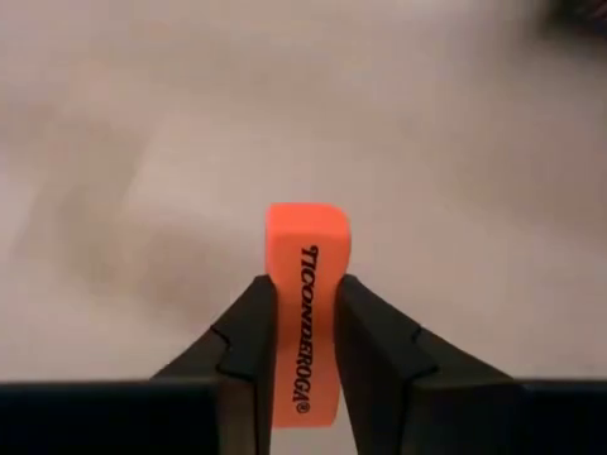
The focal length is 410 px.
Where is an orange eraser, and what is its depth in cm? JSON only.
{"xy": [309, 242], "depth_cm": 9.4}
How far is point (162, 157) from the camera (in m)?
0.21
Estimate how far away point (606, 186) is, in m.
0.19
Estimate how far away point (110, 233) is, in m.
0.20
